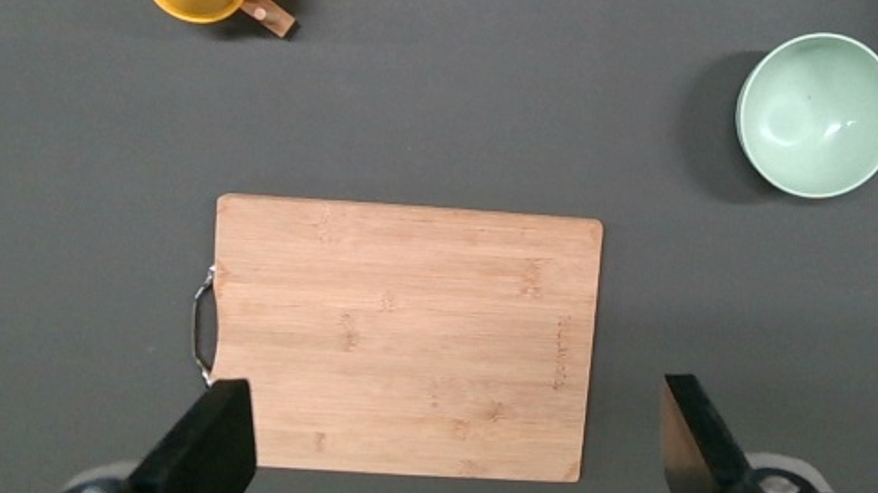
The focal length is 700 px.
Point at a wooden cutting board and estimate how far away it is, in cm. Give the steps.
Pixel: (409, 340)
Edges: (219, 328), (592, 351)
Size in the image = sqrt((592 - 219)**2 + (351 - 328)**2) = 374 px
True size ~ 32.8 cm
Depth = focal length * true size / size in the image = 700 * 32.8 / 374 = 61.4 cm
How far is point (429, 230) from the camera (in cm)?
60.5
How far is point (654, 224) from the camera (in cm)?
62.6
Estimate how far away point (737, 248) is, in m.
0.63
